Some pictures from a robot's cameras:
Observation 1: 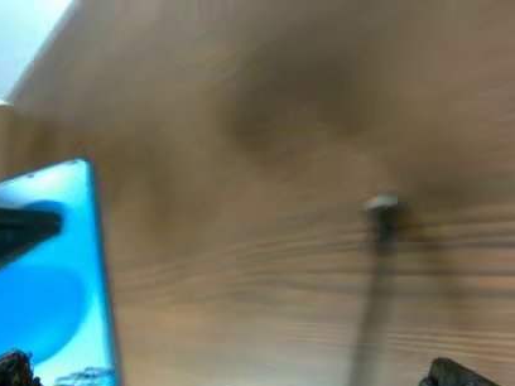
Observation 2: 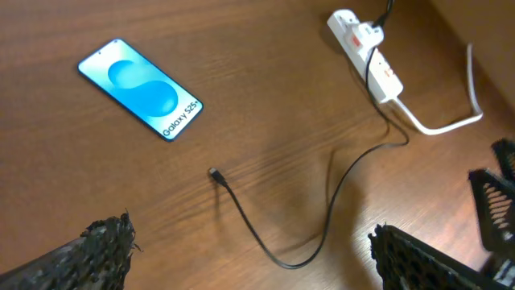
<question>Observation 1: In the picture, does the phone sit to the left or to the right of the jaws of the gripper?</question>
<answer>left</answer>
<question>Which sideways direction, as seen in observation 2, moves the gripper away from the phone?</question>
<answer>right</answer>
